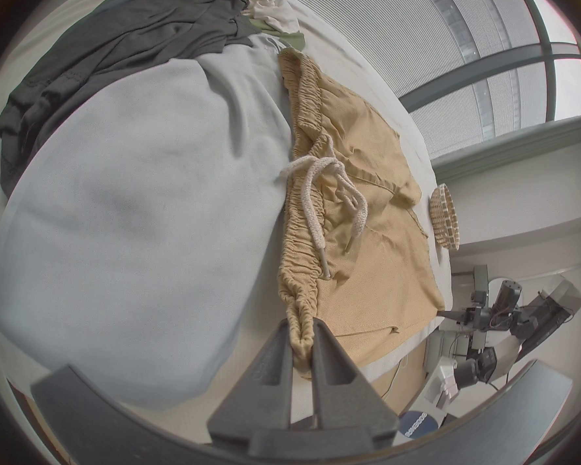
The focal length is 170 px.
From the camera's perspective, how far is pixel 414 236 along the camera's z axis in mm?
325

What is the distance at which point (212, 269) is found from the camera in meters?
0.083

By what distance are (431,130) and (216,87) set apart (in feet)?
5.946

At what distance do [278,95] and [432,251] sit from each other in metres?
0.592

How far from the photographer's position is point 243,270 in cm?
9.9

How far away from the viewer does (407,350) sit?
279 millimetres

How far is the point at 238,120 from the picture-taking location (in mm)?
115

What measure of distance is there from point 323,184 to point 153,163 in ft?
0.403

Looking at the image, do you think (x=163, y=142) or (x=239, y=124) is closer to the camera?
(x=163, y=142)

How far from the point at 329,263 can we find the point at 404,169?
1.154ft

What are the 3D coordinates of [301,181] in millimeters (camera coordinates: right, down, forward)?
(9, -41, 132)

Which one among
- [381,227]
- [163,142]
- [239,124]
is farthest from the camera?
[381,227]

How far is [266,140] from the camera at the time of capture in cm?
13.6

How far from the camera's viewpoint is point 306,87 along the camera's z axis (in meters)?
0.151

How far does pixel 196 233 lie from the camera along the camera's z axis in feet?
0.270

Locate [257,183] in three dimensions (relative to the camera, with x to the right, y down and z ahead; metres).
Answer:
(-0.025, -0.037, 0.125)

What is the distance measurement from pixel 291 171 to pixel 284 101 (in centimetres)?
9.5

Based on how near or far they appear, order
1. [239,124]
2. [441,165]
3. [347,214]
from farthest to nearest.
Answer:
[441,165] → [347,214] → [239,124]

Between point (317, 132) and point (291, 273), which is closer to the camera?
point (291, 273)

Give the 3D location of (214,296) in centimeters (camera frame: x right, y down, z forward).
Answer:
(-3.9, 3.3, 8.0)

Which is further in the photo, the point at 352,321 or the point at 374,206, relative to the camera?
the point at 374,206

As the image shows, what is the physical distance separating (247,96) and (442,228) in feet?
2.238

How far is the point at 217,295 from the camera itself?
8.2cm
